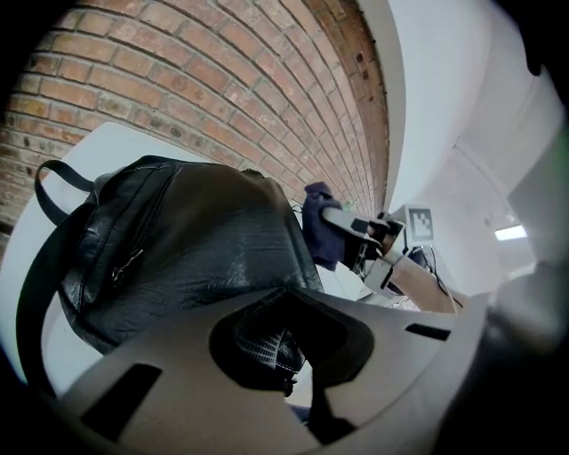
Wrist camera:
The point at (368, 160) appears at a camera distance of 75 cm.
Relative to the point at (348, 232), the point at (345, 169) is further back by 52 cm.
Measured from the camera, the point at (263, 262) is 12 cm away.
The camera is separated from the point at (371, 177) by 94 cm.
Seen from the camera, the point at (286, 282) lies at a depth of 12 cm.
